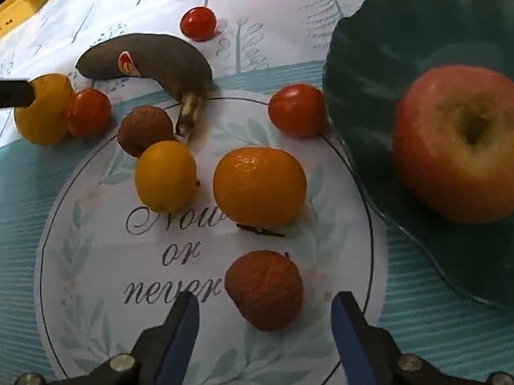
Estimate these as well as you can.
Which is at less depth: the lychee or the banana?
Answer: lychee
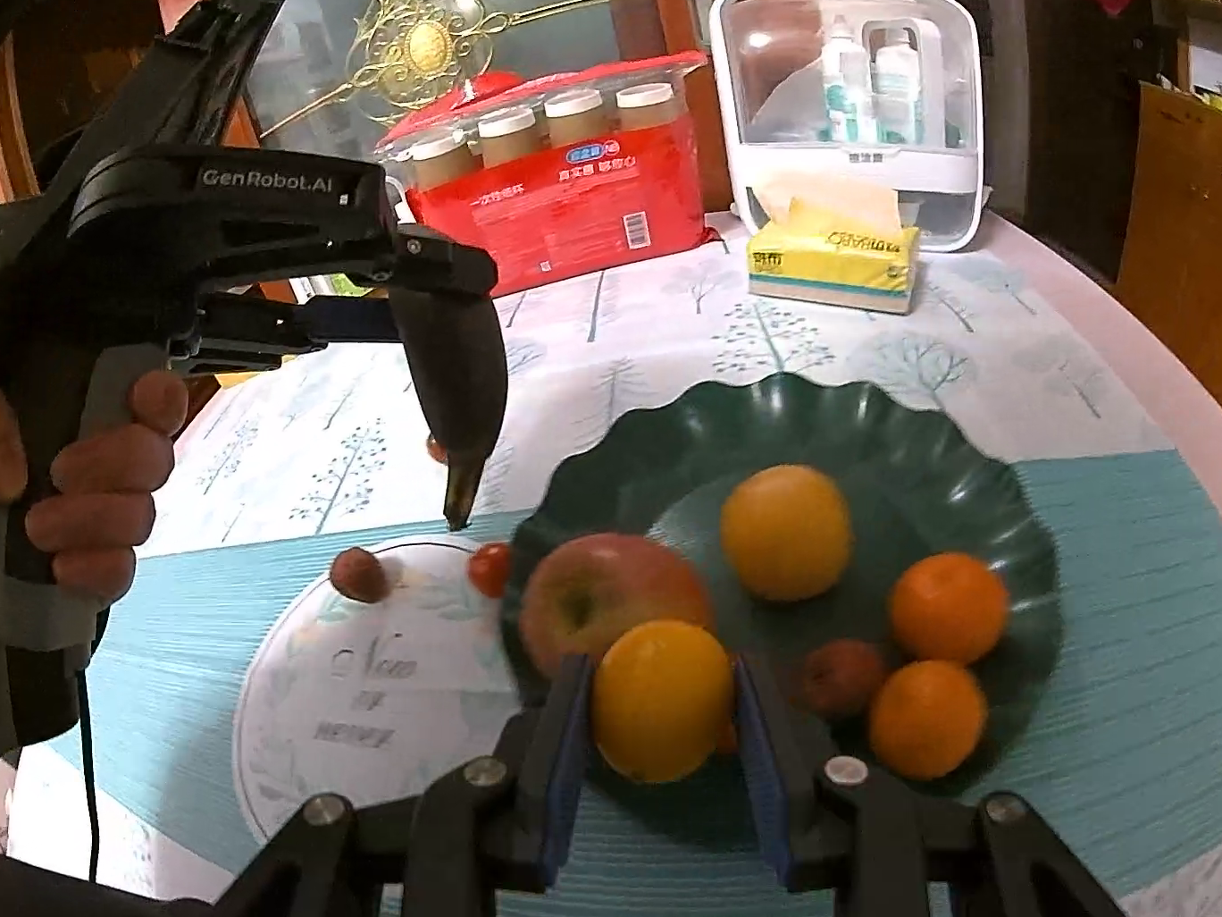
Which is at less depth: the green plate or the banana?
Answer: banana
